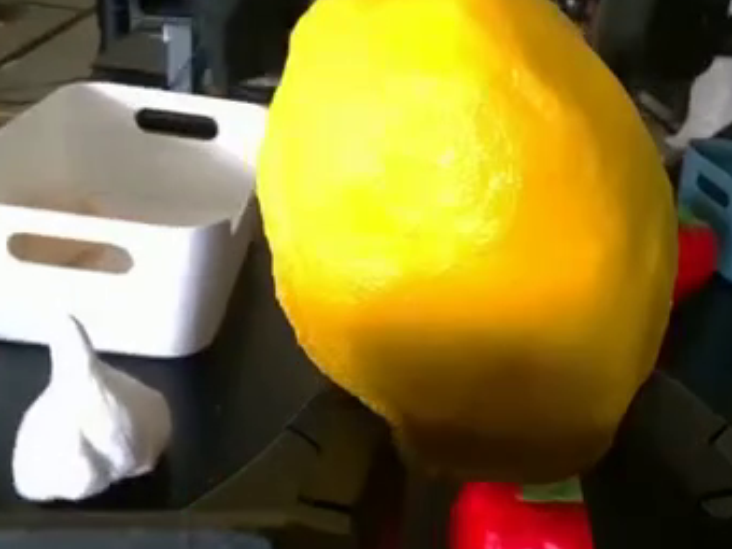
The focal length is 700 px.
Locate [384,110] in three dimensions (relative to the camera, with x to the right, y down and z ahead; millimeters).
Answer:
(2, -16, 66)

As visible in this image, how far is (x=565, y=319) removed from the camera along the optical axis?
0.220 feet

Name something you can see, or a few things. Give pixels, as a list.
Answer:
- white basket [100, 205]

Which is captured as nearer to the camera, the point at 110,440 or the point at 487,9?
the point at 487,9

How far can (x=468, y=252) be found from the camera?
66 mm

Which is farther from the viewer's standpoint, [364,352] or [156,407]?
[156,407]

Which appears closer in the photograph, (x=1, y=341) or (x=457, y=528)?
(x=457, y=528)

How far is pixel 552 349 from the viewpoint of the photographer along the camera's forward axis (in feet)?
0.23

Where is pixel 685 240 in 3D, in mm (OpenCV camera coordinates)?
(219, -23, 460)

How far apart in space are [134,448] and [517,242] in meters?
0.25

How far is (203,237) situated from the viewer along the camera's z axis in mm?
342

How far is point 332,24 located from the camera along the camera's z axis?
2.86 inches

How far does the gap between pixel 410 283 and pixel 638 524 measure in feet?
0.10

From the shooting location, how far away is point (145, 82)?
78.29 inches

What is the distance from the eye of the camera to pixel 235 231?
378mm

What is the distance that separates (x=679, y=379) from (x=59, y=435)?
0.33 meters

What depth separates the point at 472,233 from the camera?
0.07 meters

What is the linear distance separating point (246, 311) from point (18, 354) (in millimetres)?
119
